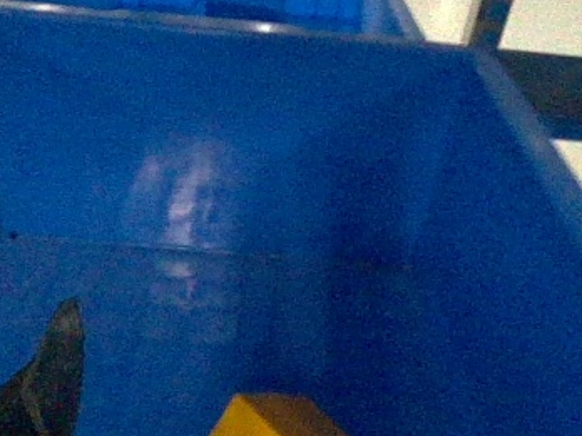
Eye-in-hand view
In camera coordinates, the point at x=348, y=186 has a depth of 46 cm.
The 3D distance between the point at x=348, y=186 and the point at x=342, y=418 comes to 16 cm.
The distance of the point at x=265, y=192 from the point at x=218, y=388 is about 14 cm.
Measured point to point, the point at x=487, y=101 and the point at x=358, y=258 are 16 cm apart.
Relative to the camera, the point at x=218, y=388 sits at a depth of 40 cm.
